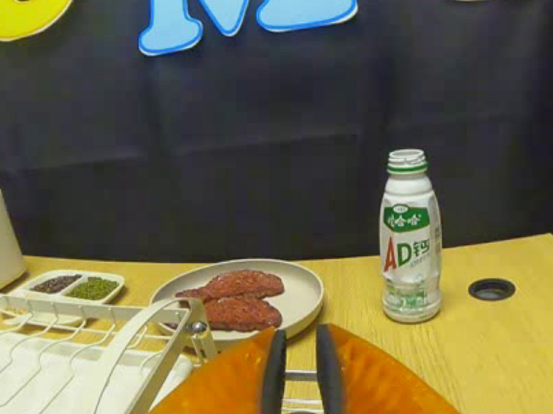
The bottle at <409, 241> further away than the spot at <129, 322>? Answer yes or no. Yes.
Say the depth of the spot at <235, 294>. Report lengths in millimeters. Roughly is fine. 519 mm.
How far is the spot at <103, 236> from where the picture was taken? Report lengths in millimeters. Roughly is fine. 712 mm.
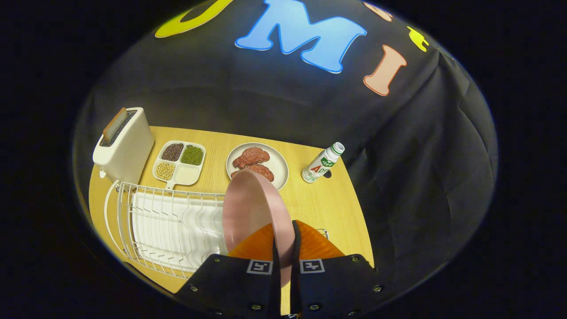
The wooden table at <327, 208> further away than the spot at <200, 161>? Answer yes or no. Yes.
Say the depth of the four-part tray at <179, 163>. Report lengths in millimeters. Roughly is fine. 330 mm.
How far is the small white bottle at <322, 163> from where the picture was taken? Report lengths in millimeters. Roughly is fine. 420 mm.
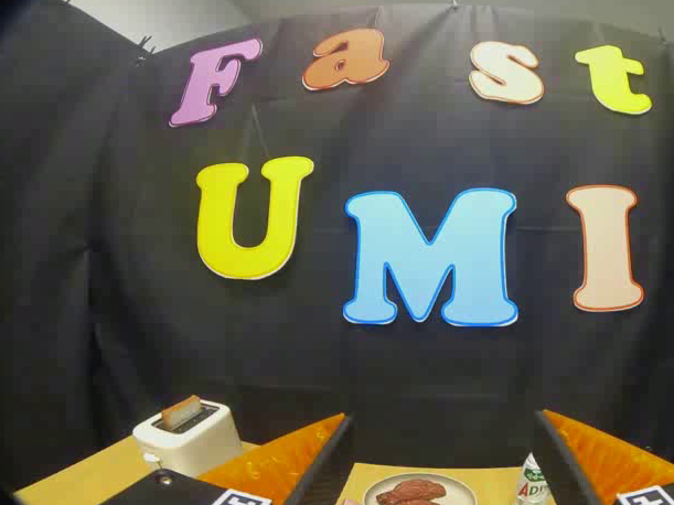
The small bottle at <532, 489> further away than the spot at <484, 82>? Answer yes or no. No.
Say the depth of the white toaster at <184, 434>. Report lengths in millimeters. Roughly is fine. 501 mm.
How far is the spot at <552, 384> from where the picture was taken? Report lengths in millimeters. Roughly is fine. 567 mm.
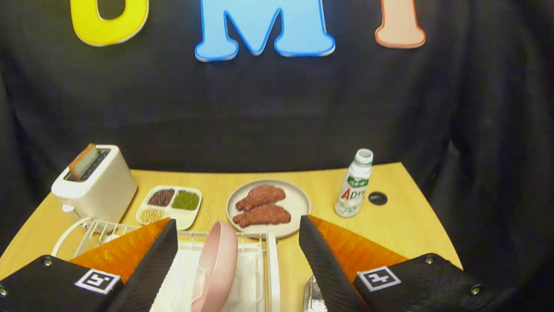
The spot at <408, 261> further away than the wooden desk at <400, 218>? Answer yes or no. No.
Say the depth of the spot at <191, 78>. Report lengths in millimeters. Roughly is fine. 552 mm.
How far is the spot at <94, 236> from where the picture was taken? Report lengths in millimeters. Roughly is fine. 451 mm.
